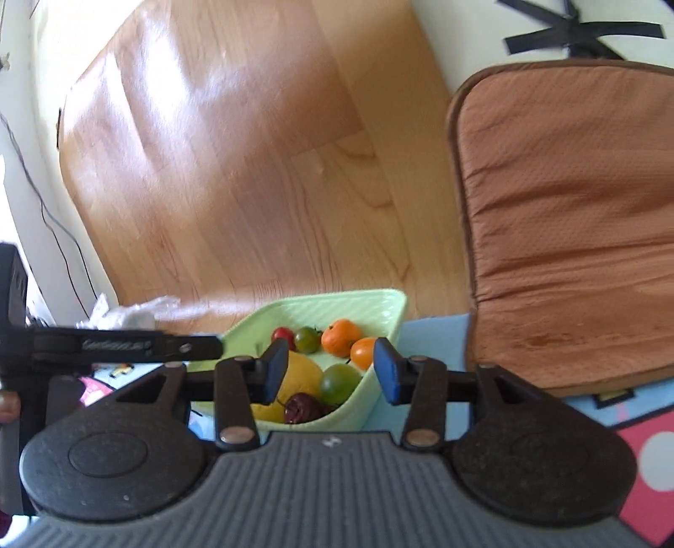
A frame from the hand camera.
Between the spot at x=156, y=318 and the spot at x=461, y=338, the one closer to the camera is the spot at x=461, y=338.
Seen from the camera, the spot at x=284, y=125 lies at a depth of 30.4 centimetres.
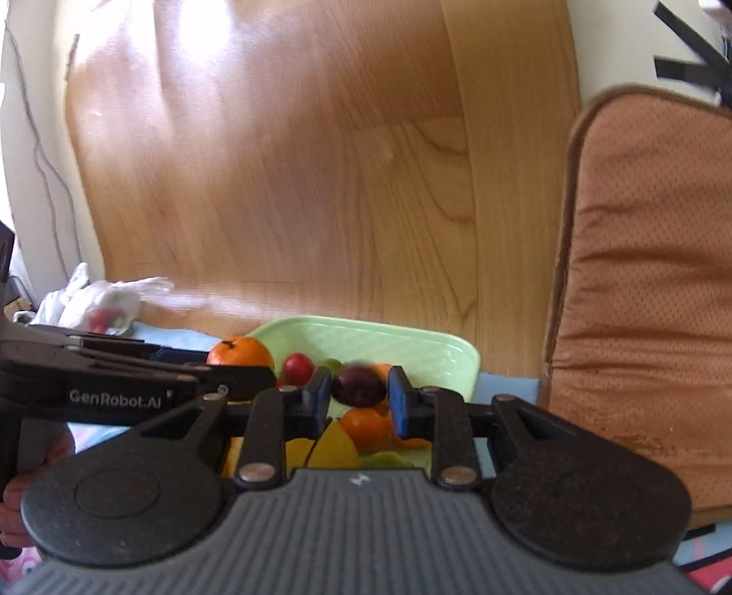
Between the spot at x=522, y=144 and the spot at x=169, y=93, the one closer to the camera is the spot at x=522, y=144.
Seen from the camera, the spot at x=497, y=374 lies at a depth of 26.5 centimetres.
